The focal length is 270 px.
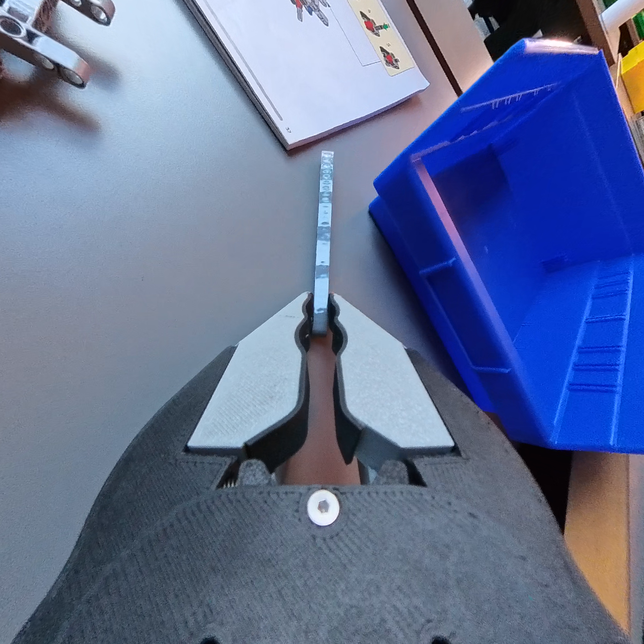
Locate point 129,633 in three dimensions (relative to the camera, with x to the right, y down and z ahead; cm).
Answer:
(-2.6, 4.2, 3.7)

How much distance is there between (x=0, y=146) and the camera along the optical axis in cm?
9.5

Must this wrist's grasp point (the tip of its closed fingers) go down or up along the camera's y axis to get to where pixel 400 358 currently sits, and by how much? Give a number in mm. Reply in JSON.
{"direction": "down", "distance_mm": 26}

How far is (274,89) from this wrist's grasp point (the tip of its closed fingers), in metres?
0.128

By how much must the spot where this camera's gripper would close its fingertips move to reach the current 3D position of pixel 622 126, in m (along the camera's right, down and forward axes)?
(0.293, -0.177, 0.111)

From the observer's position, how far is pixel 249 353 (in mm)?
93

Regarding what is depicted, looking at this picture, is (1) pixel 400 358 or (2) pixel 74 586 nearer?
(2) pixel 74 586

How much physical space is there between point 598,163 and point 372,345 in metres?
0.375

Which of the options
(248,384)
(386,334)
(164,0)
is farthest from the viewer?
(164,0)

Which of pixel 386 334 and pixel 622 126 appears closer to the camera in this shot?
pixel 386 334

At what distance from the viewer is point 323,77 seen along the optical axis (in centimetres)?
18.6

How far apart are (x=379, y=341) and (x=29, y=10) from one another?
0.166 meters

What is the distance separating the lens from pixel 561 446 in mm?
171

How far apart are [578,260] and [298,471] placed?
1.368ft

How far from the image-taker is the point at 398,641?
0.036 metres

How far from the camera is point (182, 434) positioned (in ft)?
0.217

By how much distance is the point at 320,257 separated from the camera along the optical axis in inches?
6.06

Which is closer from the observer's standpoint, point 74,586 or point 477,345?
point 74,586

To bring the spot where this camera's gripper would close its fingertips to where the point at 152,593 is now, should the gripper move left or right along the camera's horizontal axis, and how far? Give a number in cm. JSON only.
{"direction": "left", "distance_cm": 2.5}

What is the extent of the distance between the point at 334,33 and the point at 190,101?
0.143m

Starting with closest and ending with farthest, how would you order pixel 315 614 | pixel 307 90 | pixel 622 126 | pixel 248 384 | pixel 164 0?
pixel 315 614, pixel 248 384, pixel 164 0, pixel 307 90, pixel 622 126

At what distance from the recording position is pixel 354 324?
0.355 ft

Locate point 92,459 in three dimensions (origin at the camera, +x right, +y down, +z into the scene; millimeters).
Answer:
(-80, 48, 94)

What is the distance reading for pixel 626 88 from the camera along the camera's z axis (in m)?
1.166

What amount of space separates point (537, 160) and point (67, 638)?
17.98 inches

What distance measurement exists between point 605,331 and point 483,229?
0.138 meters

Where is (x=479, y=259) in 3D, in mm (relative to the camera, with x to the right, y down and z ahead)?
(156, -62, 268)
